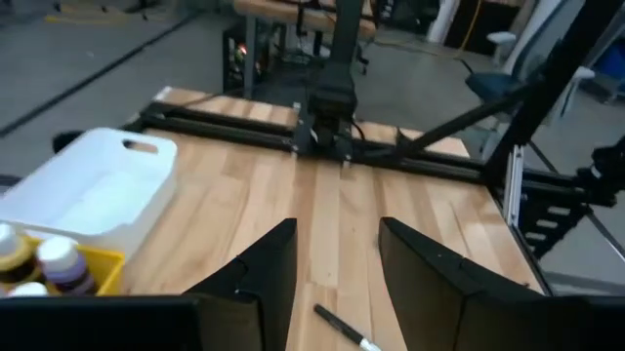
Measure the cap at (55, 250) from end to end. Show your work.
Real span ≈ 3.4 cm
Endpoints: (51, 238), (63, 270)
Apparent span = √((63 − 51)² + (270 − 238)²) = 34 px
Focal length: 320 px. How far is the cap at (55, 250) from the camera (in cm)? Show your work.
Depth = focal length × real span / apparent span = 320 × 3.4 / 34 = 32.0 cm
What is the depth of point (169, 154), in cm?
48.5
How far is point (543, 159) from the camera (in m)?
2.373
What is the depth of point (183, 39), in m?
3.429
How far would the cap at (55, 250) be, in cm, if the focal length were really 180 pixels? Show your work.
Depth = focal length × real span / apparent span = 180 × 3.4 / 34 = 18.0 cm
